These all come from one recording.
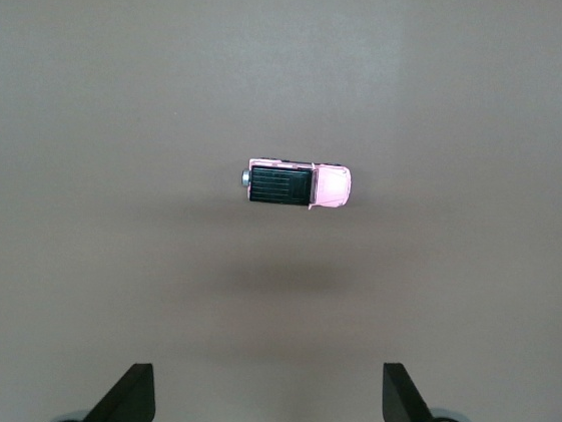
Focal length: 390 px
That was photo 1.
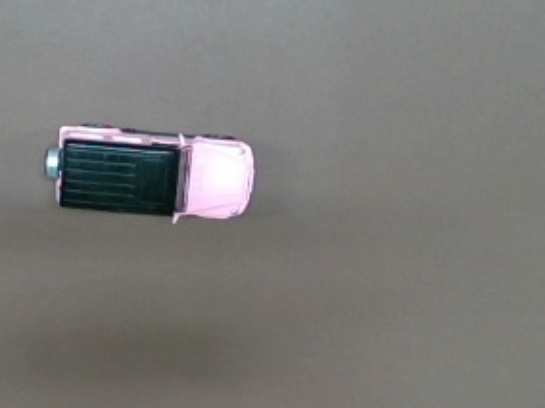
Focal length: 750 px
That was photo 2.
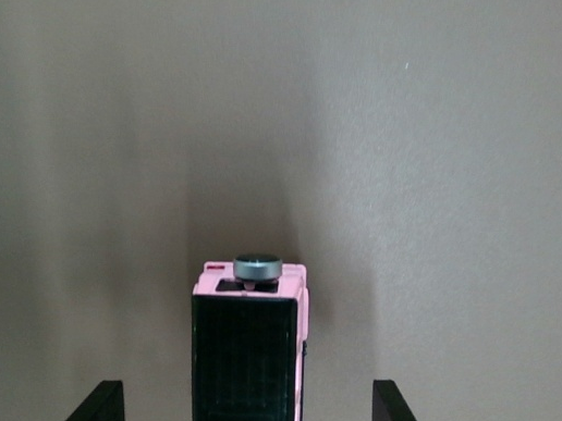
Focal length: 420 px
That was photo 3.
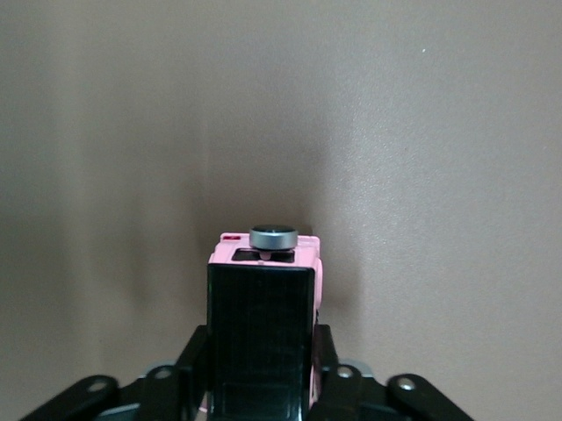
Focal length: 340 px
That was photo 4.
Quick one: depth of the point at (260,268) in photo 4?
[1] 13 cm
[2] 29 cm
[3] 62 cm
[1]
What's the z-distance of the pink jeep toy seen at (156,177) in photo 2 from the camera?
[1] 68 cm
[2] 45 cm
[2]
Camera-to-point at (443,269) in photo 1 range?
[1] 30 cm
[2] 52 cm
[2]
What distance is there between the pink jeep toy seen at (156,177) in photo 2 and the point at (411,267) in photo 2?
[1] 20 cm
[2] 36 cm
[1]
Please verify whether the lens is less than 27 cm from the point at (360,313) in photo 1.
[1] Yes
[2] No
[2]
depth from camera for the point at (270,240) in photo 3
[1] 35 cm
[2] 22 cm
[2]
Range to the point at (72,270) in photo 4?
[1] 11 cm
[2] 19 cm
[2]
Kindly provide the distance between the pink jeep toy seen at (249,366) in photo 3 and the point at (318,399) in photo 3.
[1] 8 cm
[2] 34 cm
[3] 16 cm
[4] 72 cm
[1]
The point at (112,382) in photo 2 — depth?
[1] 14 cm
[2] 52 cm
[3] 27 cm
[2]
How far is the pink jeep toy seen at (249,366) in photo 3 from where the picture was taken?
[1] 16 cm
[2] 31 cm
[1]
